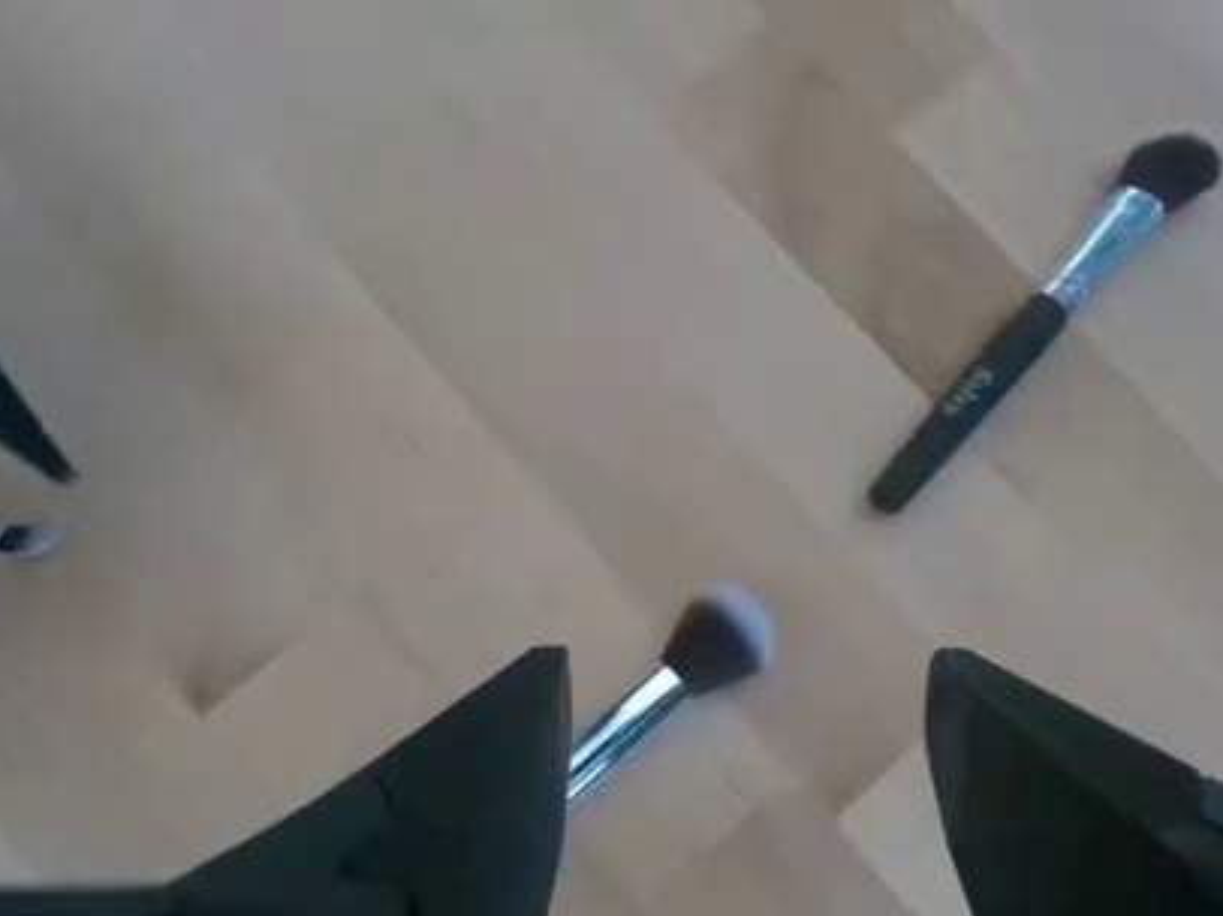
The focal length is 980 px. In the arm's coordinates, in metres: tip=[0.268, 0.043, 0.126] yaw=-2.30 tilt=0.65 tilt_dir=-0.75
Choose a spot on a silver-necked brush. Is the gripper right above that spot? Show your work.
Silver-necked brush: at (676, 679)
Going straight down, the gripper lands at: (700, 776)
Error right in the image ≈ -0.006 m
Error up in the image ≈ 0.023 m
Image right, in the arm's axes = (cos(yaw), sin(yaw)) = (cos(-2.30), sin(-2.30)) = (-0.666, -0.746)
Image up, in the arm's axes = (-sin(yaw), cos(yaw)) = (0.746, -0.666)
Move = error right × image right + error up × image up = -0.006 × (-0.666, -0.746) + 0.023 × (0.746, -0.666) = (0.021, -0.011) m
New position = tip + move = (0.268, 0.043) + (0.021, -0.011) = (0.289, 0.032) m
Distance to move = √(0.021² + (-0.011)²) = 0.024 m
Lined up (within 0.02 m)? 0.024 ≥ 0.02, so no
